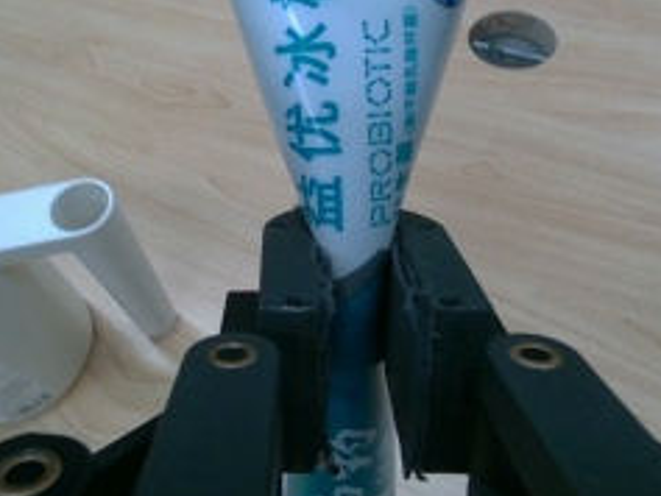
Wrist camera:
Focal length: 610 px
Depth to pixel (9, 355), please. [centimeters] 21 cm
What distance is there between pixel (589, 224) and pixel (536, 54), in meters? 0.12 m
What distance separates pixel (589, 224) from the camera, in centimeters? 29 cm
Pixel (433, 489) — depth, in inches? 9 in
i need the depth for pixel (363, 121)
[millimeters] 79 mm
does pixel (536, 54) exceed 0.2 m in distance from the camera yes
